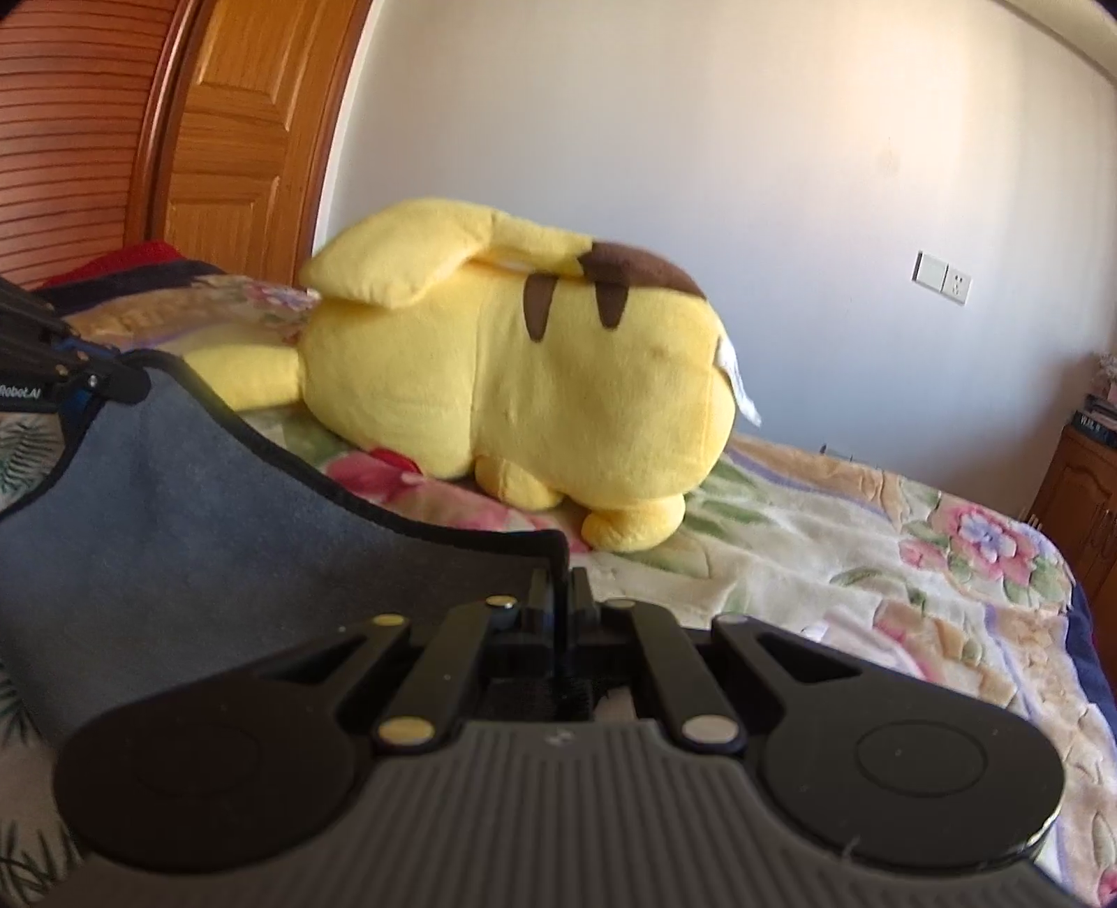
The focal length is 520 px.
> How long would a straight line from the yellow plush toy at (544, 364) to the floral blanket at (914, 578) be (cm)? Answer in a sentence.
The yellow plush toy at (544, 364) and the floral blanket at (914, 578) are 41.4 centimeters apart.
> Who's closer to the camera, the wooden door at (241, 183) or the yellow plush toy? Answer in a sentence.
Of the wooden door at (241, 183) and the yellow plush toy, the shallower in depth is the yellow plush toy.
